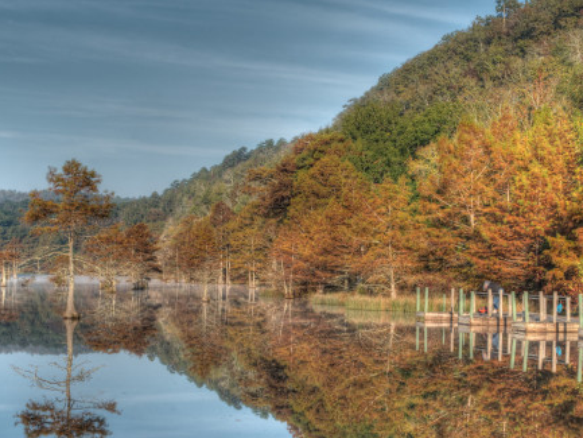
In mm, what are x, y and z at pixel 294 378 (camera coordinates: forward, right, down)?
(17332, 56, 3347)

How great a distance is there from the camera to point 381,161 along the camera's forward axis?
7876cm

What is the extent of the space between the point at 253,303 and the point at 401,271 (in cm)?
1213

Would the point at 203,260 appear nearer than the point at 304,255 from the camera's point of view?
No

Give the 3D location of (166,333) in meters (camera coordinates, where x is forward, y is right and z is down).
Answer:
(28.99, -4.40, 4.03)

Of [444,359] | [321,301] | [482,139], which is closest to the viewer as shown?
[444,359]

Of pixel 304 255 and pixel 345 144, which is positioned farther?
pixel 345 144

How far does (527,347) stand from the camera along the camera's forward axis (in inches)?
1023

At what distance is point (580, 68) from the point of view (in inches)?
2872

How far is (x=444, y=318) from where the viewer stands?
3776 centimetres

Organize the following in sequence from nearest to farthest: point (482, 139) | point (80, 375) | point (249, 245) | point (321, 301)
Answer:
point (80, 375)
point (482, 139)
point (321, 301)
point (249, 245)

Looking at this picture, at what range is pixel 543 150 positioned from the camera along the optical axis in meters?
40.0

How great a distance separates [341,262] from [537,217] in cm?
1895

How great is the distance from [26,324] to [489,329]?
724 inches

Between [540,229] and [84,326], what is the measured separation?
19683mm

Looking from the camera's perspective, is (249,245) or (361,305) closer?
(361,305)

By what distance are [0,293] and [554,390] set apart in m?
58.8

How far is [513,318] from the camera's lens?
107 ft

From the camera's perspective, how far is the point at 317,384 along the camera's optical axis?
53.6 ft

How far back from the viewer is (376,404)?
545 inches

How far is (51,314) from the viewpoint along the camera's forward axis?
38.2m

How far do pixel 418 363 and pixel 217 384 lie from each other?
18.8 ft

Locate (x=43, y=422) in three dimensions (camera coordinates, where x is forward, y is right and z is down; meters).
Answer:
(12.00, -3.63, 2.98)
